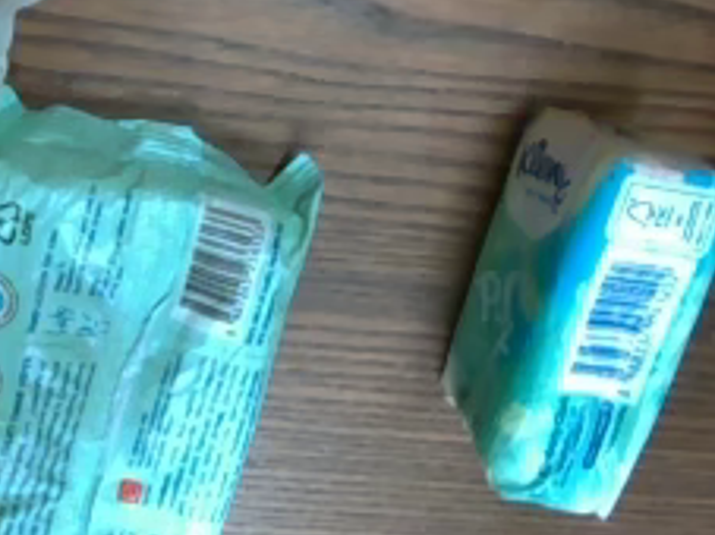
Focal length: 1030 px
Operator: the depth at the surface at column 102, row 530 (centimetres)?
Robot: 23.2 centimetres
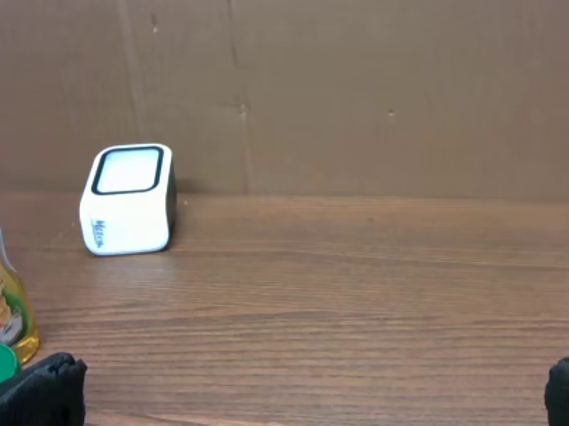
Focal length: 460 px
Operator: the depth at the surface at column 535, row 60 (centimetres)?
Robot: 51.8 centimetres
